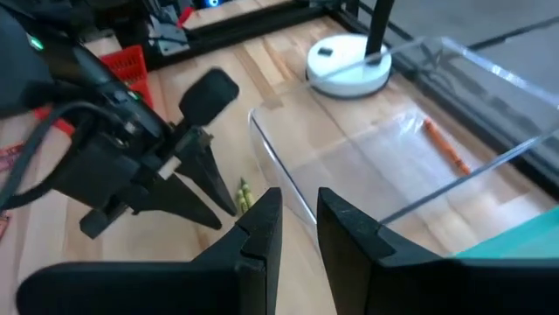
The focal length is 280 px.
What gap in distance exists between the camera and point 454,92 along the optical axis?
0.37m

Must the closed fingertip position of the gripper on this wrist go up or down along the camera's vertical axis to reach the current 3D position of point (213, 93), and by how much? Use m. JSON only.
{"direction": "up", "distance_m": 0.066}

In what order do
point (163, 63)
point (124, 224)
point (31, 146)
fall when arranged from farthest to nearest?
point (163, 63) → point (124, 224) → point (31, 146)

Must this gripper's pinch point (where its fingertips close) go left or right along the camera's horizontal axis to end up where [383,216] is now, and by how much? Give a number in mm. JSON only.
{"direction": "right", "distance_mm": 99}

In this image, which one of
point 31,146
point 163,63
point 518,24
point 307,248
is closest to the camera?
point 31,146

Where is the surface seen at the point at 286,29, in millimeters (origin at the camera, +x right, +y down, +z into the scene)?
(18, -246, 555)

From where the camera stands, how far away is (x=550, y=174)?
0.29 meters

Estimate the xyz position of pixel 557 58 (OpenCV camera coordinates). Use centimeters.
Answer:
(171.0, -59.1, 172.0)

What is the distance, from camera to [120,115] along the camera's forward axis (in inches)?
7.68

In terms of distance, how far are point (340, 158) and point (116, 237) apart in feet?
0.89

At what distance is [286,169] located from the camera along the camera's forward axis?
344 mm

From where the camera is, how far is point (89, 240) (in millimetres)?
312

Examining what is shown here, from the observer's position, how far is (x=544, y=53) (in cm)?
176.2

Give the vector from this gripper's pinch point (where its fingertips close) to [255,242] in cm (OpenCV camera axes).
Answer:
(-1.6, 0.1, -4.4)

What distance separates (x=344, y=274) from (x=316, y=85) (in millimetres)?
370

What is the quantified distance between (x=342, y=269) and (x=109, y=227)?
0.32 metres

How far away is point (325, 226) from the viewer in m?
0.09

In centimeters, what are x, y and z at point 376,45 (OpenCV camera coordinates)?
(13.6, -15.0, 39.0)

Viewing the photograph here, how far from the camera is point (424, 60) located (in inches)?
16.38

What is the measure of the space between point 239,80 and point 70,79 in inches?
11.46

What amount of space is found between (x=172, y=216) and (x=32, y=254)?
155 millimetres

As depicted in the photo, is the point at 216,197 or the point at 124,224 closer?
the point at 216,197

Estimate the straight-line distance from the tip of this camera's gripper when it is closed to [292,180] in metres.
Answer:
0.22

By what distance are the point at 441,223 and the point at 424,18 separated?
2.48 metres

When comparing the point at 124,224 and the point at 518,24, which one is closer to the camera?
the point at 124,224

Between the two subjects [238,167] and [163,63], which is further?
[163,63]

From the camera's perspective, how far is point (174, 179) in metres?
0.26
